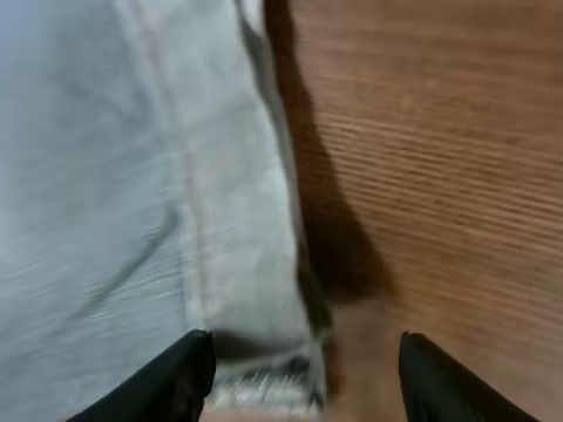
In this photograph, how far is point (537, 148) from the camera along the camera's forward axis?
9.3cm

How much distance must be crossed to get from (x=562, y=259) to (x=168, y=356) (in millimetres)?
98

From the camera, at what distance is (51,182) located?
0.160 meters

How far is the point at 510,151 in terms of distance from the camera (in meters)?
0.095

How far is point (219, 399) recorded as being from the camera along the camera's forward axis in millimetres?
138

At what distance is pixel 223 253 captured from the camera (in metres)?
0.129

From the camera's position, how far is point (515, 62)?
0.092 meters

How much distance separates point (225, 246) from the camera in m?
0.129

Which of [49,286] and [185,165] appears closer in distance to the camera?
[185,165]

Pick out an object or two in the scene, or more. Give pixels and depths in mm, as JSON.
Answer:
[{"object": "hem", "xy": [246, 211], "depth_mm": 125}]

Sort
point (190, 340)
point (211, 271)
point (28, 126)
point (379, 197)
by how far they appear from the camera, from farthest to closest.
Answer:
point (28, 126) > point (211, 271) > point (379, 197) > point (190, 340)

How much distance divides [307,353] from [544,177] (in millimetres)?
85

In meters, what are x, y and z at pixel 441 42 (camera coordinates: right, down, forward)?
(0.043, -0.045, 0.098)

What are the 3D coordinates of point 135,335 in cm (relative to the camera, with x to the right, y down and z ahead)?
(-5.7, 4.9, 15.3)

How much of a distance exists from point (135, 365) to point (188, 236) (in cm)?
6.2

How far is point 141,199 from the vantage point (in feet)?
0.470

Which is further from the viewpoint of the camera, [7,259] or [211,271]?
[7,259]

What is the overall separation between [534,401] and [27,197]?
0.197 m
